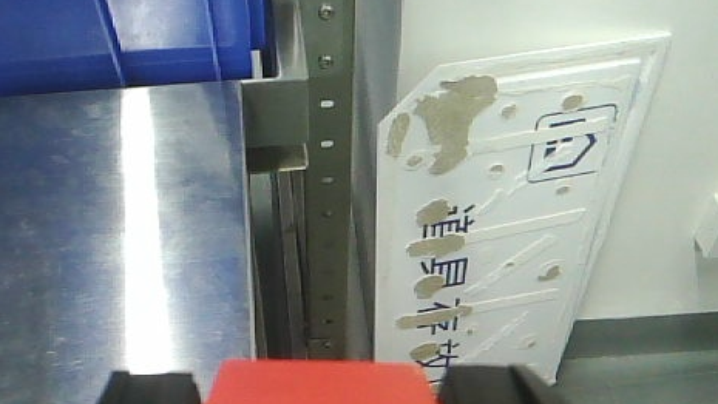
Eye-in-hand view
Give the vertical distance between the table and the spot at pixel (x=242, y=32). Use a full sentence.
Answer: Relative to the table, the height of the spot at pixel (x=242, y=32) is 1.0 inches.
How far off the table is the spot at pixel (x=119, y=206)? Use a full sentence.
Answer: The spot at pixel (x=119, y=206) is 0.0 inches above the table.
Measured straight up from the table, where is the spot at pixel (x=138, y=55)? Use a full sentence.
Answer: Relative to the table, the height of the spot at pixel (x=138, y=55) is 0.6 inches.
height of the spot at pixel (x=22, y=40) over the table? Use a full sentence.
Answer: The spot at pixel (x=22, y=40) is 1.5 inches above the table.
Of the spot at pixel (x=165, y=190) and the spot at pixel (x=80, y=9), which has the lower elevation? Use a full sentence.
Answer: Of the spot at pixel (x=165, y=190) and the spot at pixel (x=80, y=9), the spot at pixel (x=165, y=190) is lower.
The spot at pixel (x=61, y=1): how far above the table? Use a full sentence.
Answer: Relative to the table, the height of the spot at pixel (x=61, y=1) is 2.5 inches.
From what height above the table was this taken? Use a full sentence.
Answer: The lens's height over the table is 11.9 inches.
